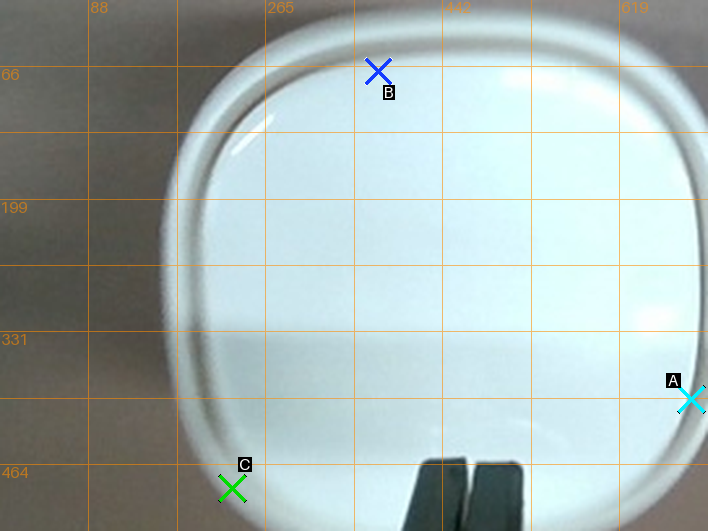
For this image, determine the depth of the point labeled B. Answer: 22.5 centimeters
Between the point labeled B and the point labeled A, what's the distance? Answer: 10.7 centimeters
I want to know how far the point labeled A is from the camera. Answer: 23.5 centimeters
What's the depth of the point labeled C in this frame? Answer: 25.4 centimeters
